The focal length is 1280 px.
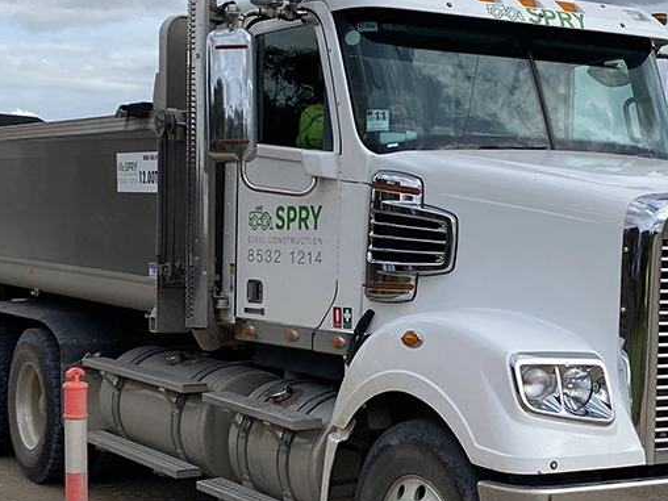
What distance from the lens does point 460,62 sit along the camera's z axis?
612cm

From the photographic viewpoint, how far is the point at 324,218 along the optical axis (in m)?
6.19

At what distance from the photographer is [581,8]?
6.64 m

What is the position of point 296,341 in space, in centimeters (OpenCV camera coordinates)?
(-19, 46, 644)

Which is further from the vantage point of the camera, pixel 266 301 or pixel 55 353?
pixel 55 353

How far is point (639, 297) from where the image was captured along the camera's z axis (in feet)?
15.4

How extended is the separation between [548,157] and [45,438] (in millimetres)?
4468

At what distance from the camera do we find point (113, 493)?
8536 mm

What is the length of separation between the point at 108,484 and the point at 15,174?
2354mm

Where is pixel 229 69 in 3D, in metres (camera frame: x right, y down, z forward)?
(-0.47, -0.82, 5.83)

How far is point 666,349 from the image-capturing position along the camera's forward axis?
4.75 m

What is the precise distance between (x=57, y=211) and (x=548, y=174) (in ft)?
14.6

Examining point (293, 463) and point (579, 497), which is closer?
point (579, 497)

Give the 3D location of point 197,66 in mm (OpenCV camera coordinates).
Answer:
(-713, -967, 6824)

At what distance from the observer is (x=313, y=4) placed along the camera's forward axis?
626cm

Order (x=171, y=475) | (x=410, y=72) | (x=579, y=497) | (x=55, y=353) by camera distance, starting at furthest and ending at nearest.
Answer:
(x=55, y=353) > (x=171, y=475) > (x=410, y=72) > (x=579, y=497)

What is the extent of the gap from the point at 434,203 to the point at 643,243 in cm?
113

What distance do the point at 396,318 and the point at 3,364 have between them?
4.79 m

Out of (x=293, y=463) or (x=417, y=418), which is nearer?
(x=417, y=418)

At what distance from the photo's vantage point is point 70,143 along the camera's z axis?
8.56m

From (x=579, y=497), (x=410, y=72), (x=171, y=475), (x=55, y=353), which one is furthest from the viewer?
(x=55, y=353)

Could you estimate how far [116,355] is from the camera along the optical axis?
8668 millimetres

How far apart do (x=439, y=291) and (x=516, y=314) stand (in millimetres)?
495
